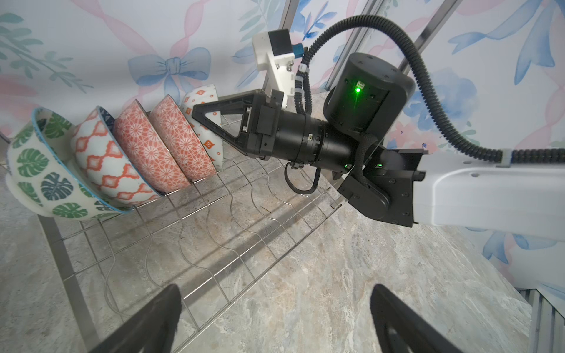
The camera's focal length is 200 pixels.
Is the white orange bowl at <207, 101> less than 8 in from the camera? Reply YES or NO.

NO.

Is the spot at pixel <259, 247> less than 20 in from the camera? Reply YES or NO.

YES.

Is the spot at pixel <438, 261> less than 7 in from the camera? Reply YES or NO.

NO.

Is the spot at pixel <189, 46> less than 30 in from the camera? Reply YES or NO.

YES.

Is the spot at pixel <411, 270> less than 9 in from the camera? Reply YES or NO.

NO.

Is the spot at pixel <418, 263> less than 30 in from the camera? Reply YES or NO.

YES.

